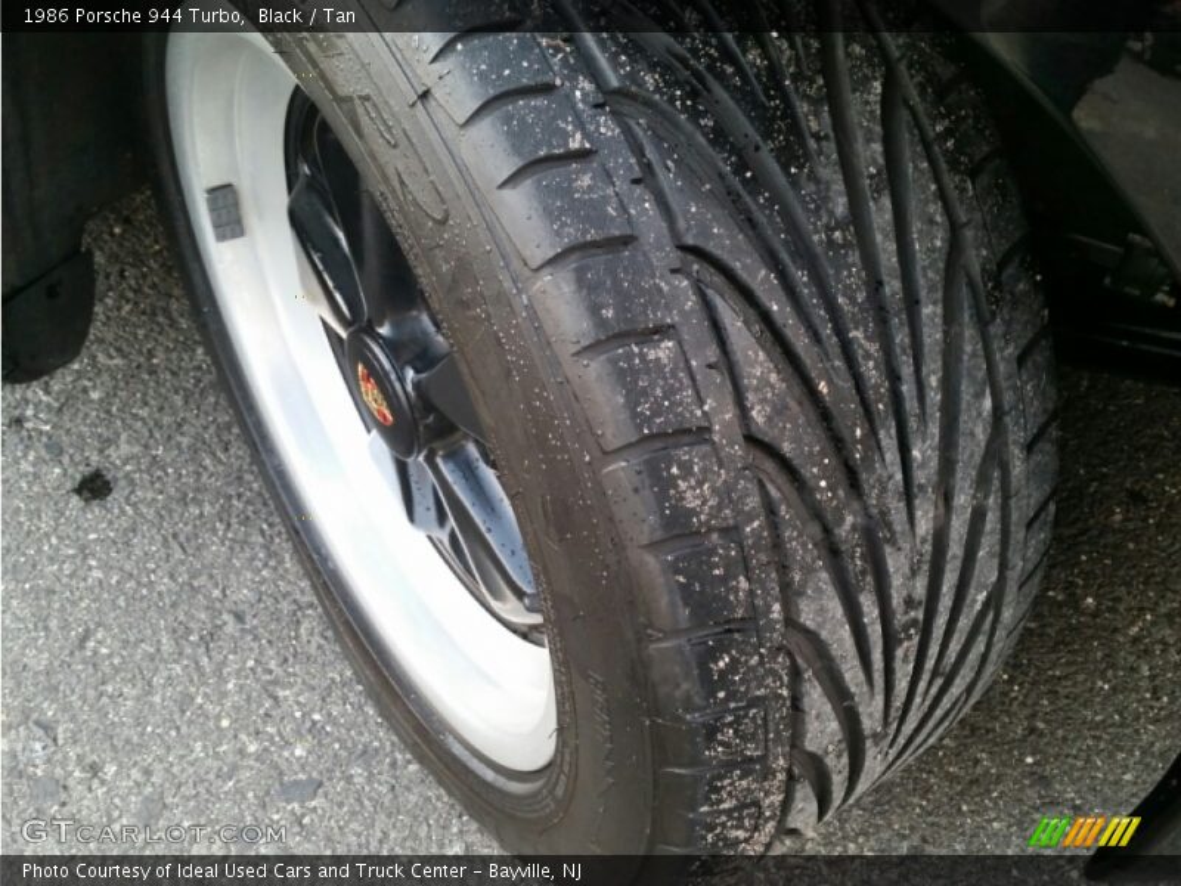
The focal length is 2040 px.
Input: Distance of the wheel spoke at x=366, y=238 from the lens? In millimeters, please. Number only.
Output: 1117
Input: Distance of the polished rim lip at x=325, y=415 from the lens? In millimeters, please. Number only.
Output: 1262
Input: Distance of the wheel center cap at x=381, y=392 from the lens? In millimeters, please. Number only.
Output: 1133
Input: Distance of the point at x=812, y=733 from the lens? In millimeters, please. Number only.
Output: 922
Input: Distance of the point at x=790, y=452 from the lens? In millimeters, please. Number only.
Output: 876
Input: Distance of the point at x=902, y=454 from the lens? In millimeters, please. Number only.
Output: 910
